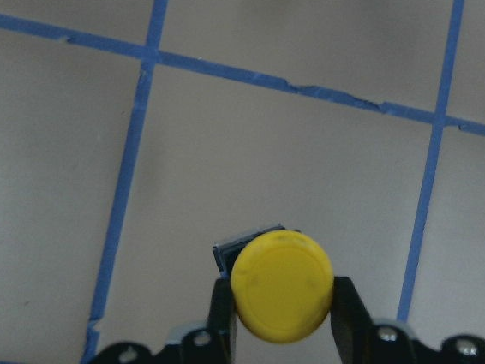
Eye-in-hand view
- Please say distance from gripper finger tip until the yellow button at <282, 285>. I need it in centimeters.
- The yellow button at <282, 285> is 1.9 centimeters away.
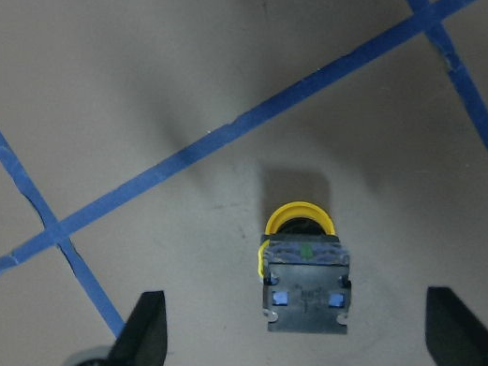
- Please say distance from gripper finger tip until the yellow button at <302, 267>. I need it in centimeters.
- The yellow button at <302, 267> is 1.8 centimeters away.
